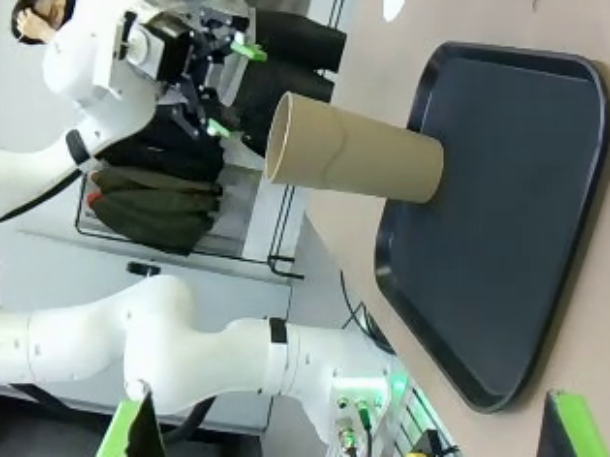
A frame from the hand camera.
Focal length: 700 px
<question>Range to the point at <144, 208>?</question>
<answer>About 422.6 centimetres.</answer>
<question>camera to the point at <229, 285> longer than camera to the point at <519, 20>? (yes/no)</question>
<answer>Yes.</answer>
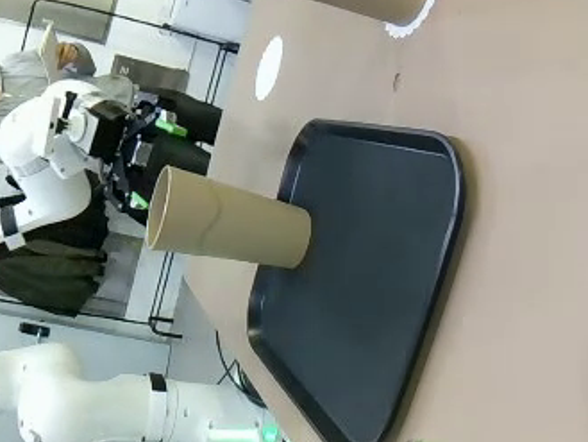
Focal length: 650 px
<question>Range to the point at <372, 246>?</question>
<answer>About 55.6 centimetres.</answer>
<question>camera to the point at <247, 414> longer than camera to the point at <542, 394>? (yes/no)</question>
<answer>Yes.</answer>
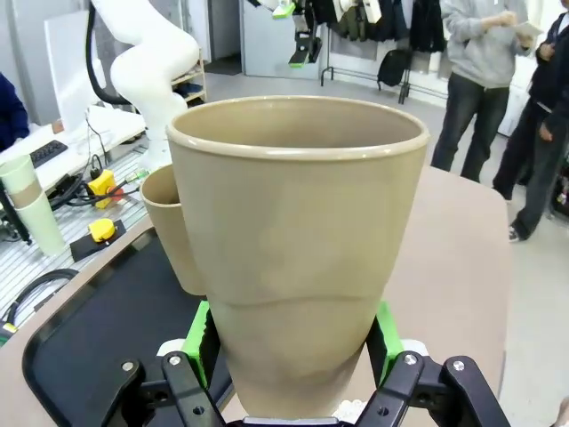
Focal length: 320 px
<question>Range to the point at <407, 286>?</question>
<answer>About 42.0 centimetres.</answer>
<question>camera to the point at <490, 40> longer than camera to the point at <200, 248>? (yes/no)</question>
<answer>Yes.</answer>
